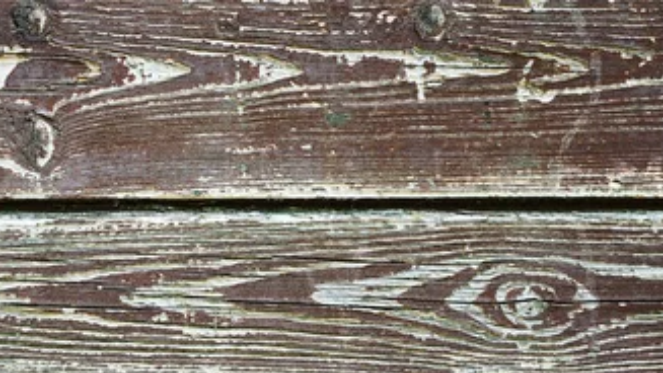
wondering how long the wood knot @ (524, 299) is Around 90mm
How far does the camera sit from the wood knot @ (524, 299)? Around 1117mm
